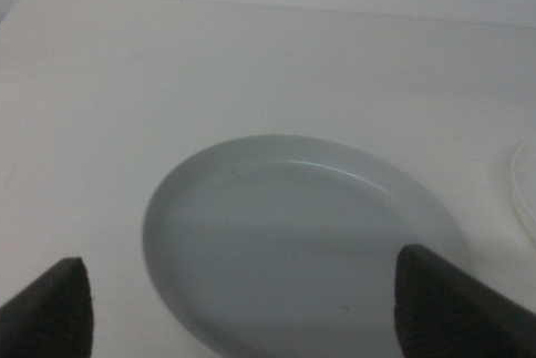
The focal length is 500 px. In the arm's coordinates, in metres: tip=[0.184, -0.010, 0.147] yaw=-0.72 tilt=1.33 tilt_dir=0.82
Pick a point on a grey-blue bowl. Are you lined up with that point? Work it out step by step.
Grey-blue bowl: pixel (303, 253)
Going straight down, the gripper lands: below the picture
Offset right in the picture ≈ 0.048 m
Offset up in the picture ≈ 0.124 m
Picture right, in the arm's axes = (cos(yaw), sin(yaw)) = (cos(-0.72), sin(-0.72)) = (0.752, -0.659)
Picture up, in the arm's axes = (-sin(yaw), cos(yaw)) = (0.659, 0.752)
Move = offset right × picture right + offset up × picture up = 0.048 × (0.752, -0.659) + 0.124 × (0.659, 0.752) = (0.118, 0.062) m
Goal = tip + move = (0.184, -0.010) + (0.118, 0.062) = (0.302, 0.052) m
Distance to move = √(0.118² + 0.062²) = 0.133 m
Lined up (within 0.02 m)? 0.133 ≥ 0.02, so no
